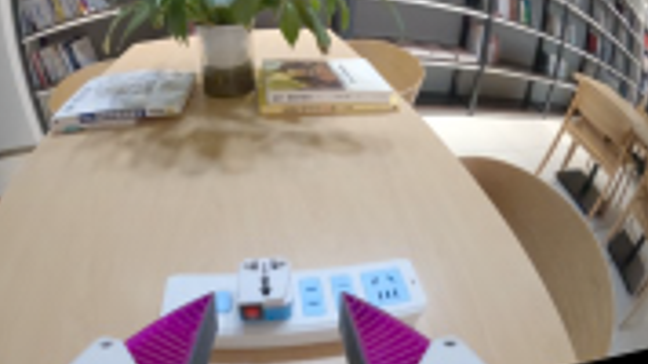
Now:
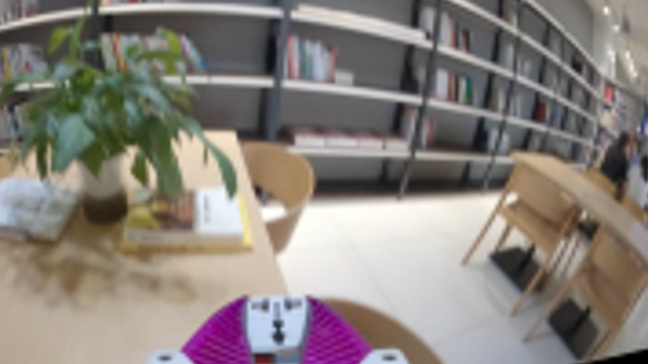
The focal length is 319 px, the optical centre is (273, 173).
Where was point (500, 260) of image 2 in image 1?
[565, 180]
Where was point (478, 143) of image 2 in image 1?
[539, 66]
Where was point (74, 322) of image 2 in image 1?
[229, 185]
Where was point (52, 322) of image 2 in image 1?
[198, 191]
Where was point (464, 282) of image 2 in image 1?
hidden
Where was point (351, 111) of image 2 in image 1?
[420, 24]
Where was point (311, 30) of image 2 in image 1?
out of view
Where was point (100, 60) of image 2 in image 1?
out of view
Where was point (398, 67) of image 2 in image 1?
out of view
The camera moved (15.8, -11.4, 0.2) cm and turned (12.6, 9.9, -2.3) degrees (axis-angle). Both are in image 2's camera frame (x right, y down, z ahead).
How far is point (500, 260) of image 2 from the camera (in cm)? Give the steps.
Match in image 1: (565, 180)
Lens distortion: too large to triangulate
Estimated depth ≈ 160.7 cm
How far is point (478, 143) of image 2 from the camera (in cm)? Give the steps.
Match in image 1: (539, 66)
Lens distortion: too large to triangulate
Estimated depth ≈ 265.7 cm
